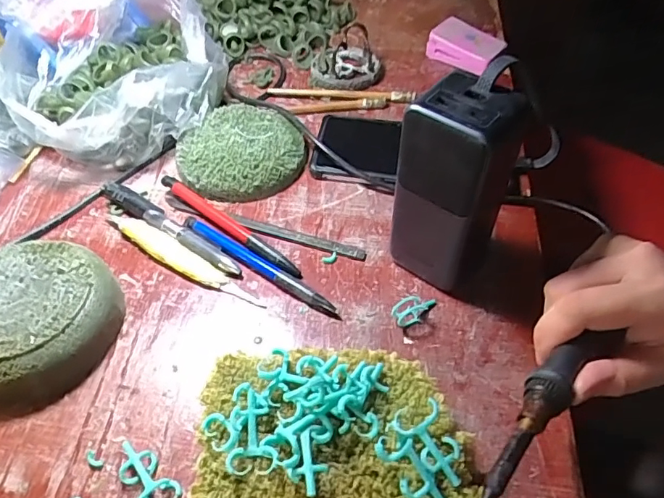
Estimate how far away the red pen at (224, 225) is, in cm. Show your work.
Edges: (163, 178), (301, 277)
Physical size parallel to the image plane ~ 12.8 cm
Size in the image = sqrt((301 - 163)**2 + (277 - 178)**2) = 170 px
Focal length ~ 520 px
Distance = focal length * physical size / size in the image = 520 * 12.8 / 170 = 39.2 cm
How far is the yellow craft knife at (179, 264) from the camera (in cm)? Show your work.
Edges: (120, 216), (257, 306)
Physical size parallel to the image plane ~ 11.8 cm
Size in the image = sqrt((257 - 120)**2 + (306 - 216)**2) = 164 px
Distance = focal length * physical size / size in the image = 520 * 11.8 / 164 = 37.4 cm
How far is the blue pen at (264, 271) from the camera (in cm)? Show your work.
Edges: (185, 219), (338, 314)
Physical size parallel to the image plane ~ 12.7 cm
Size in the image = sqrt((338 - 185)**2 + (314 - 219)**2) = 180 px
Distance = focal length * physical size / size in the image = 520 * 12.7 / 180 = 36.7 cm
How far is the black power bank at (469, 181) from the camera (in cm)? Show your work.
Edges: (476, 76), (411, 272)
Physical size parallel to the image plane ~ 12.8 cm
Size in the image = sqrt((476 - 411)**2 + (272 - 76)**2) = 206 px
Distance = focal length * physical size / size in the image = 520 * 12.8 / 206 = 32.3 cm
